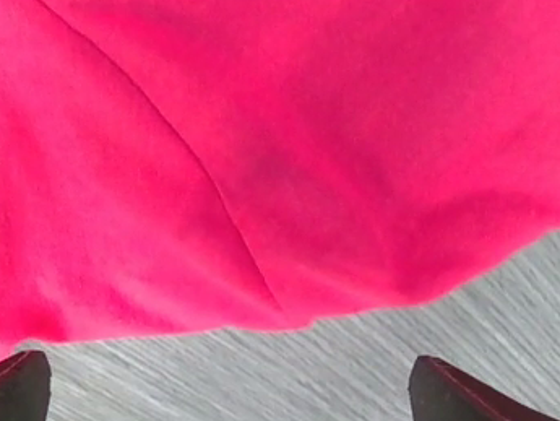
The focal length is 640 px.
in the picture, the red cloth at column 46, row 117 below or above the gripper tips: Above
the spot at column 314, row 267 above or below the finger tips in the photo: Above
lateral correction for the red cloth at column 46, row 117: Left
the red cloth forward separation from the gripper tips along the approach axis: 0.05 m
